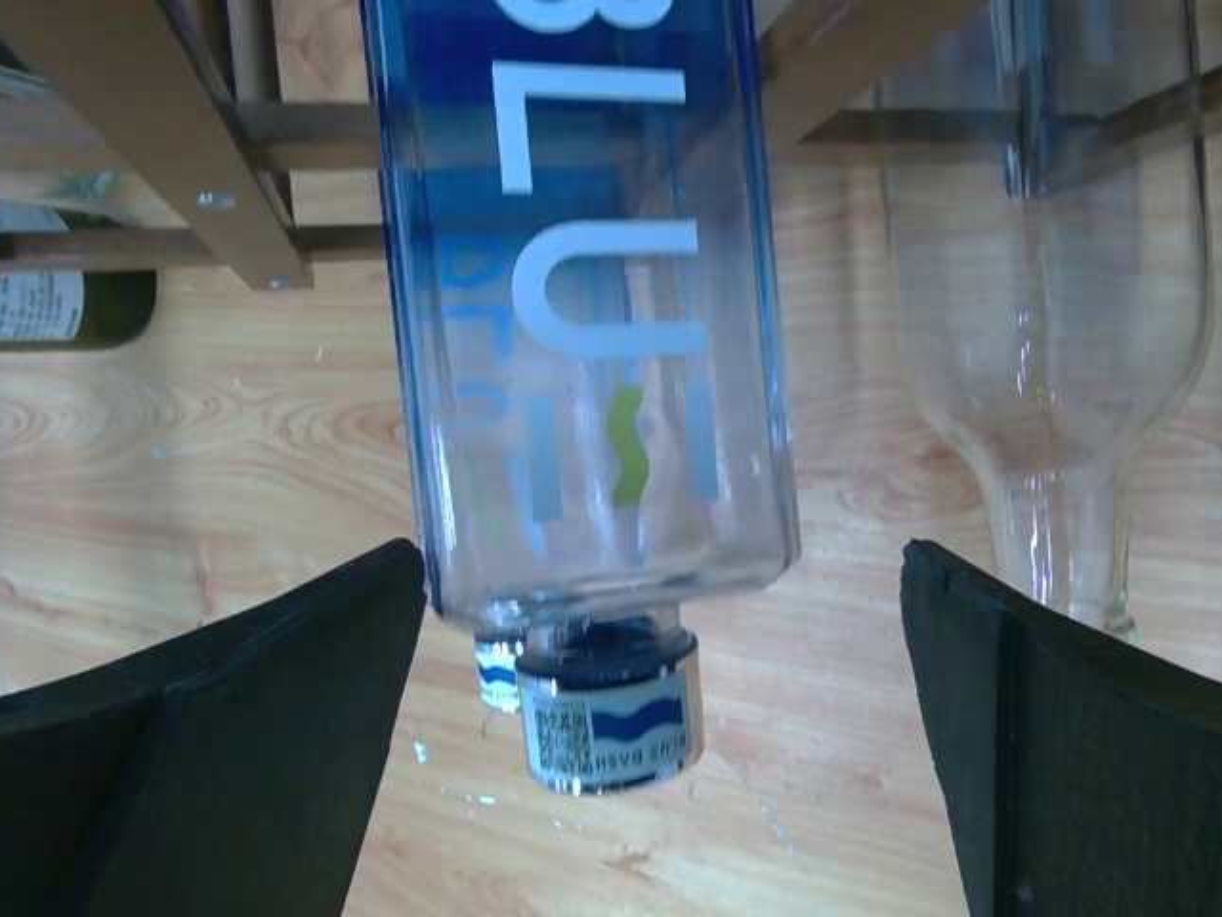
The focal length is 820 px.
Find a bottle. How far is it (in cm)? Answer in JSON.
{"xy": [573, 176], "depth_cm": 12.2}
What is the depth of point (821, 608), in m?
0.28
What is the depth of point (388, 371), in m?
0.37
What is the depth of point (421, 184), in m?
0.12
